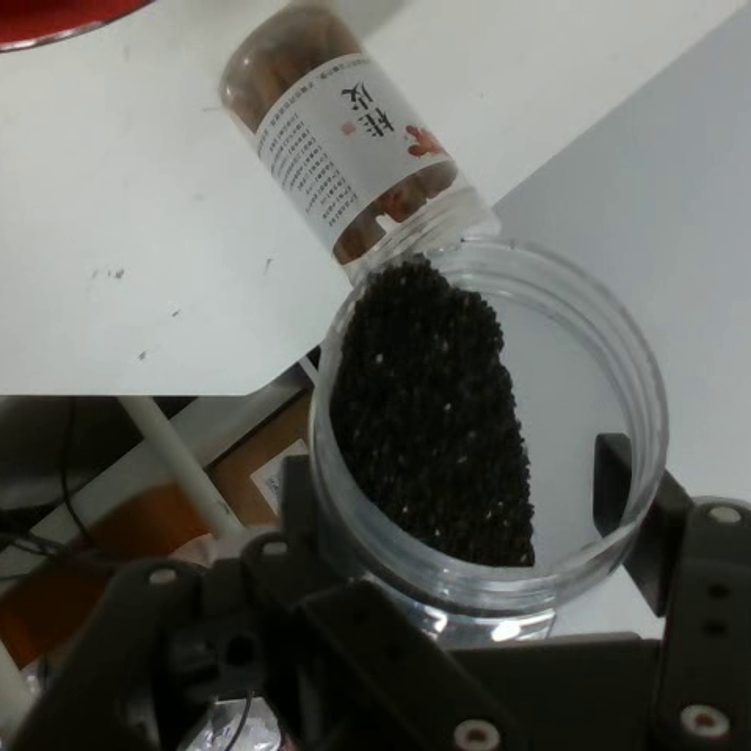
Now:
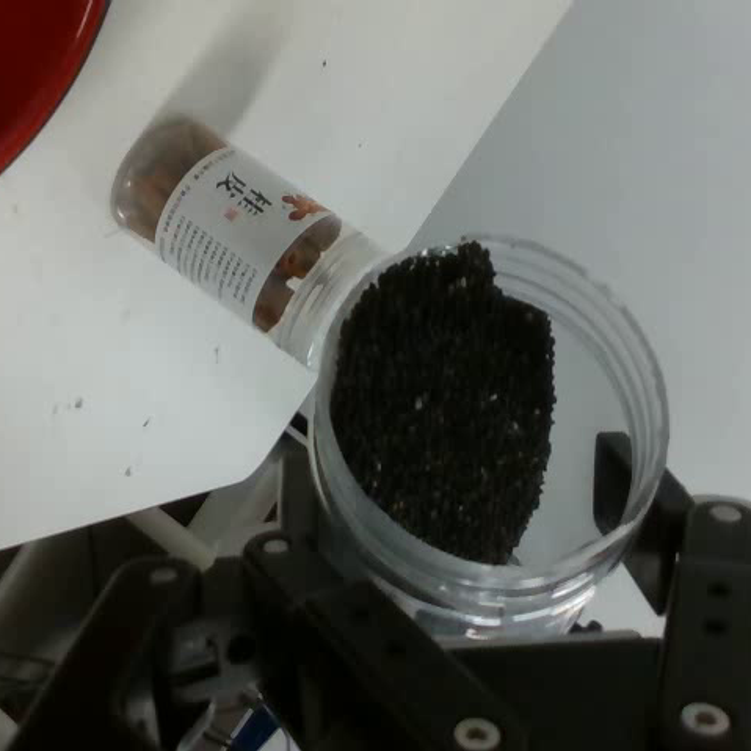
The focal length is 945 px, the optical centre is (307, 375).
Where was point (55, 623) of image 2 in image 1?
[13, 471]
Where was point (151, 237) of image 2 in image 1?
[253, 126]
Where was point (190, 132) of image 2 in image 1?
[327, 25]
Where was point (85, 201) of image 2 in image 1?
[197, 66]
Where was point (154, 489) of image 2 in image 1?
[160, 381]
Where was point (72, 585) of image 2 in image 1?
[41, 441]
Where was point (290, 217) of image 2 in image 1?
[410, 150]
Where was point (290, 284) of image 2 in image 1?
[382, 223]
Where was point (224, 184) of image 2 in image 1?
[350, 93]
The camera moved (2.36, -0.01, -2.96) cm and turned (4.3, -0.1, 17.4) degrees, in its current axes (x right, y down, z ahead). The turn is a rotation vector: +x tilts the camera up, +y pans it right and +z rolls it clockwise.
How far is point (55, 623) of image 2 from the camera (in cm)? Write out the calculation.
Match in image 1: (13, 471)
Lens distortion: small
Corrected for the turn = (13, 471) rotated by (-4.3, 0.1, -17.4) degrees = (64, 627)
Shift in x = 64 - 55 = 9 px, too small to triangulate
Estimated depth: about 162.0 cm
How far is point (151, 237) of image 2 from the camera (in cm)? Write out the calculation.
Match in image 1: (253, 126)
Lens distortion: small
Corrected for the turn = (253, 126) rotated by (-4.3, 0.1, -17.4) degrees = (195, 226)
Shift in x = 195 - 151 = 44 px
Pixels from centre = 195 - 307 = -112 px
Depth = (focal length * move right - pixels from centre * move ahead) / shift = (945 * 2.36 - (-112) * (-2.96)) / 44 = (2230.2 - 331.52) / 44 = 1898.68 / 44 = 43.2 cm
